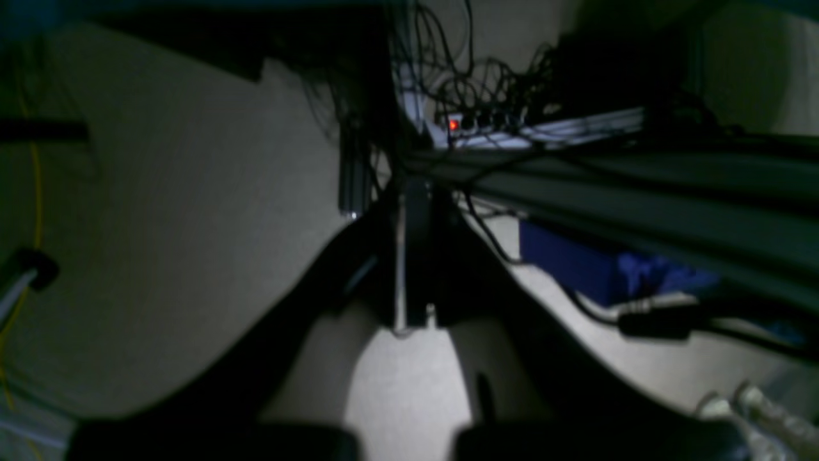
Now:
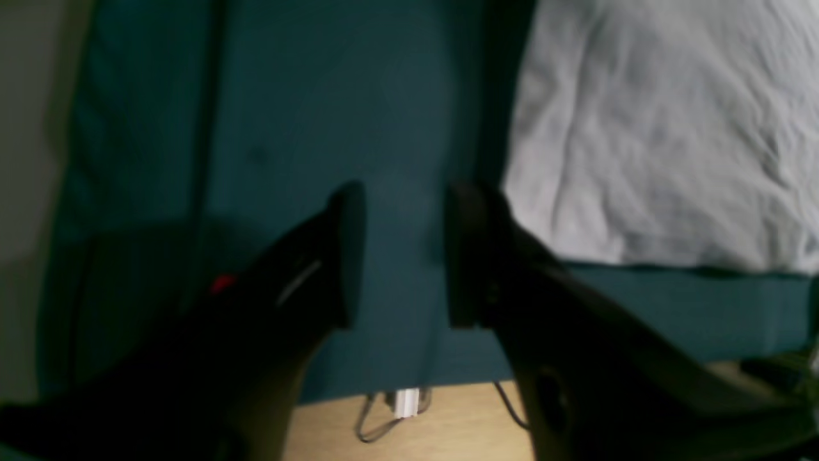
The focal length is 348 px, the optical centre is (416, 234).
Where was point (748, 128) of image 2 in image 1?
out of view
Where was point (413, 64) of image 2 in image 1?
out of view
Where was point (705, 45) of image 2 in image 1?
out of view
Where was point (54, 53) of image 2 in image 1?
out of view
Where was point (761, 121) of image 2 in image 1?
out of view
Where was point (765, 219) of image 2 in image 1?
out of view
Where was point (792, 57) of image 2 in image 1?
out of view
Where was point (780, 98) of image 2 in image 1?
out of view
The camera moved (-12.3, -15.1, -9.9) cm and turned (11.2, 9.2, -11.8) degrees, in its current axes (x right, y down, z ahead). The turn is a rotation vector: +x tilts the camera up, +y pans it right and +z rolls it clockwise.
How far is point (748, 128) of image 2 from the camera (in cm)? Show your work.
In image 1: out of view, so can't triangulate
Estimated depth ≈ 22.2 cm
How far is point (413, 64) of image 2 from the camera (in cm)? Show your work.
In image 1: out of view, so can't triangulate
Estimated depth ≈ 14.3 cm
